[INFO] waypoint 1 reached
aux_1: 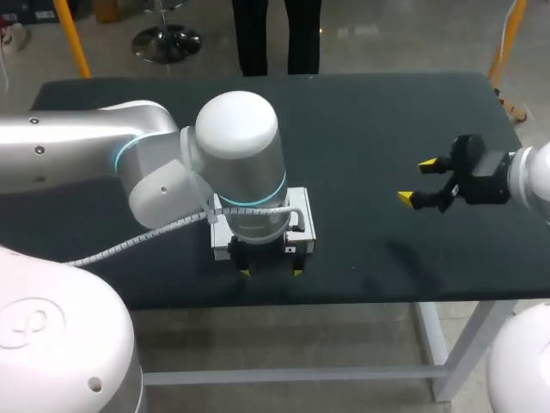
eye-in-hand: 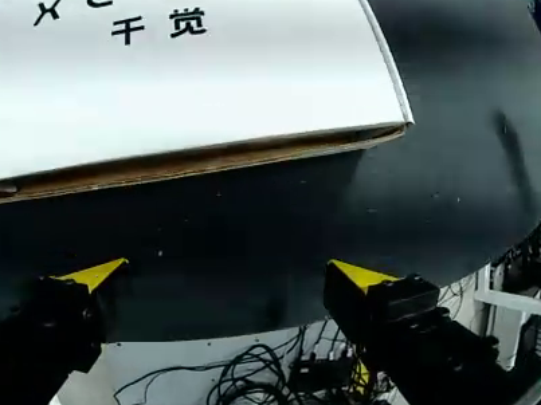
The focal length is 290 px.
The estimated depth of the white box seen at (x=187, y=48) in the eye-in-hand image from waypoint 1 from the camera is 3.5 inches.
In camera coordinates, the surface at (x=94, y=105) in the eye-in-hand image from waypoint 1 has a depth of 3.2 inches.
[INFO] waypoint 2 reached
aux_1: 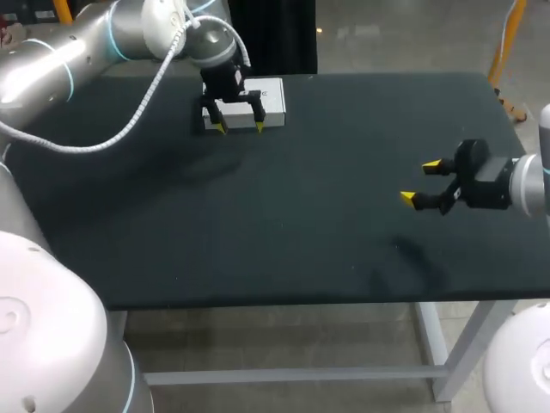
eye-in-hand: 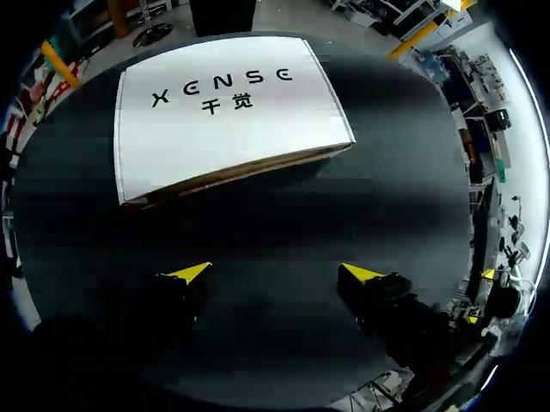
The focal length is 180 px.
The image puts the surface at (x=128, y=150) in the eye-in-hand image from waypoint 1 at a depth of 3.3 inches.
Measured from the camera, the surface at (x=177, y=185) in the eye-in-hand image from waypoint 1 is 4.9 inches away.
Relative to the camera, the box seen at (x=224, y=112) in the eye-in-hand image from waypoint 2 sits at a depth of 4.7 inches.
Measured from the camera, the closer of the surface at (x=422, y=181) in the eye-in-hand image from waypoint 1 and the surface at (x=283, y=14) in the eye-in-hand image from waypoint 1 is the surface at (x=283, y=14) in the eye-in-hand image from waypoint 1.
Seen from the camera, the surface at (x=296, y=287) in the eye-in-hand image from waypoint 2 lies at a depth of 6.6 inches.
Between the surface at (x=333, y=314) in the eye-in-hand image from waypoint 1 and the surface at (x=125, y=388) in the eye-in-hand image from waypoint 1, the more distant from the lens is the surface at (x=125, y=388) in the eye-in-hand image from waypoint 1.
